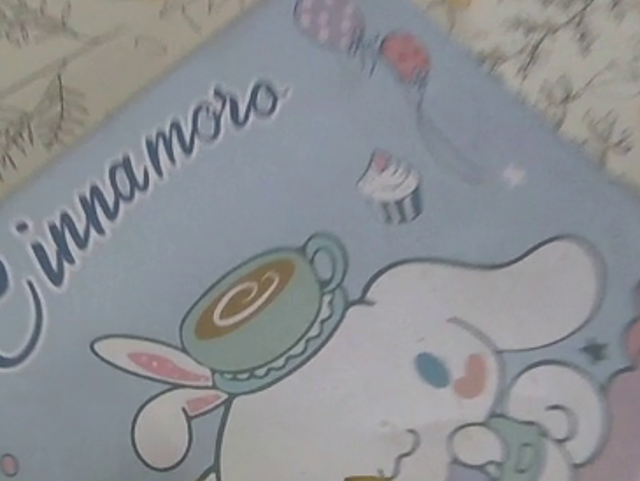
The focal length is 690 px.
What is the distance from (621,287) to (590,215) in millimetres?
17

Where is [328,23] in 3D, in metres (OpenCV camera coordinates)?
(0.002, -0.049, 0.159)

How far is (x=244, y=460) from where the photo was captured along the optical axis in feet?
0.396

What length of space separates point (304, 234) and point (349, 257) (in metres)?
0.010

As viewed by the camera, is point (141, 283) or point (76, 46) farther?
point (76, 46)

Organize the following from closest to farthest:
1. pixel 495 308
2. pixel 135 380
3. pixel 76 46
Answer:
1. pixel 135 380
2. pixel 495 308
3. pixel 76 46

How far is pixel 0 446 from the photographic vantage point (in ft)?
0.364

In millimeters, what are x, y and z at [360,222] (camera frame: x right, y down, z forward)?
(8, -4, 143)

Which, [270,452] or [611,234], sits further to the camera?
[611,234]

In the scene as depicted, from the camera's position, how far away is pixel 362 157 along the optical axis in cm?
14.8

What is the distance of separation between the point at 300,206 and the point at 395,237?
21mm

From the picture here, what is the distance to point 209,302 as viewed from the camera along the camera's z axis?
129 millimetres

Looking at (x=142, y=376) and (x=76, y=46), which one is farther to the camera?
(x=76, y=46)

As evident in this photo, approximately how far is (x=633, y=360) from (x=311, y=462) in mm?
73

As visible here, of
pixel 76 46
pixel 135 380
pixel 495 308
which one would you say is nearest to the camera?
pixel 135 380

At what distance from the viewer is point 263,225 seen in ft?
0.451

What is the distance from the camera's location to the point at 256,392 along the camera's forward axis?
125 millimetres

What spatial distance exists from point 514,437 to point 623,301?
41 mm

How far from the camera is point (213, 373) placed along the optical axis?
0.409 ft

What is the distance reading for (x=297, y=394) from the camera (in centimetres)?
12.7

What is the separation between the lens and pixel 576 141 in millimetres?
264

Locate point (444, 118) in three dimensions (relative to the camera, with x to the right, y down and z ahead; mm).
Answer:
(28, -27, 157)
